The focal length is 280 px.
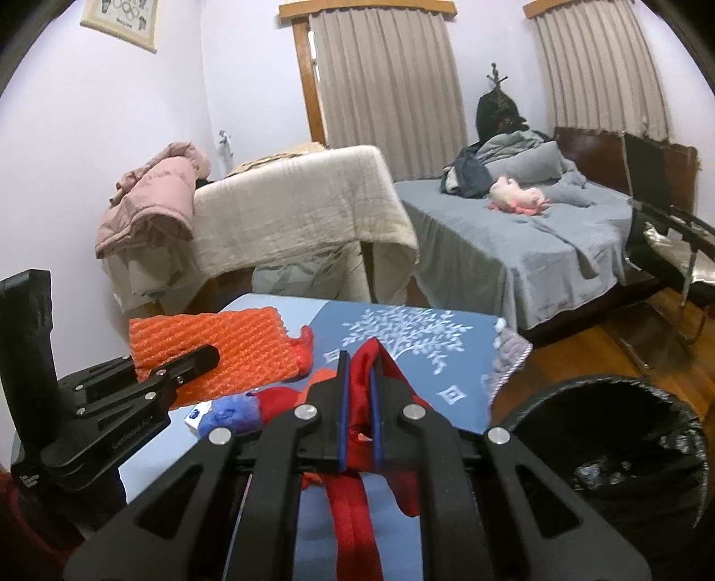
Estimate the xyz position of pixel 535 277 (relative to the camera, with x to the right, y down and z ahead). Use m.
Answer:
(0.573, -0.051, 0.757)

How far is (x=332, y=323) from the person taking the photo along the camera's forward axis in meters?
0.491

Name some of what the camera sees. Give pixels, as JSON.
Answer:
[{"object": "tabletop", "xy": [316, 533]}, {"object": "red bag", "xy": [360, 389]}, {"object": "black-lined bin", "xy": [626, 447]}]

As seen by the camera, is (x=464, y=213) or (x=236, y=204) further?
(x=464, y=213)

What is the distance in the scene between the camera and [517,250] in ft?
2.499

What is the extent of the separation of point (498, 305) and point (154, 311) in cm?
123.2

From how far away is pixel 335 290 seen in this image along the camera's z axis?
1.665 m

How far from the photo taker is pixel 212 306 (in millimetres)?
1776

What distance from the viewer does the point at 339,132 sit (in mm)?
2279

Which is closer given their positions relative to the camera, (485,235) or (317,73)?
(485,235)

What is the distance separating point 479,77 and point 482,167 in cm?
179.6

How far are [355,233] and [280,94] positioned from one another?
7.460 ft

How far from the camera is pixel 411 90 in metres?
2.129

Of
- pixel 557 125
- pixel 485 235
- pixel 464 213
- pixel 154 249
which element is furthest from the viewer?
pixel 557 125

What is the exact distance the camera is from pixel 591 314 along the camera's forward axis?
910mm

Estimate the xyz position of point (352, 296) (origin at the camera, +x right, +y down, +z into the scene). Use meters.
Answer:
(-0.032, 0.021, 1.565)

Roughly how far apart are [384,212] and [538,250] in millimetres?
526

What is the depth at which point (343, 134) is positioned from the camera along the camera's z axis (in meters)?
2.294
